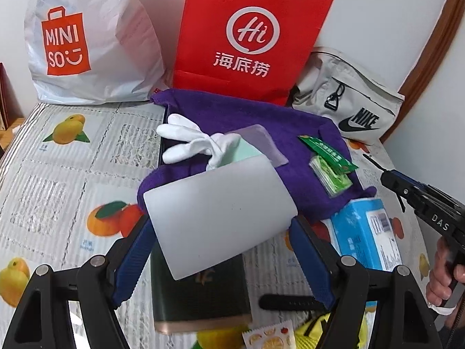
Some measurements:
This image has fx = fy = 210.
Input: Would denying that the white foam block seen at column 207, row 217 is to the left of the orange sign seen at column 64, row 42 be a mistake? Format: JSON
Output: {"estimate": "no"}
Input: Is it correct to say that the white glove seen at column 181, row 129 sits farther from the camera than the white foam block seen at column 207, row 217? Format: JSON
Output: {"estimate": "yes"}
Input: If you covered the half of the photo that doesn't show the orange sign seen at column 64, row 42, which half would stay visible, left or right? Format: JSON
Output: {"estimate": "left"}
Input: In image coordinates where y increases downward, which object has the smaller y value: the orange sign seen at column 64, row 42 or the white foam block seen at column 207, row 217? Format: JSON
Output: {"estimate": "the orange sign"}
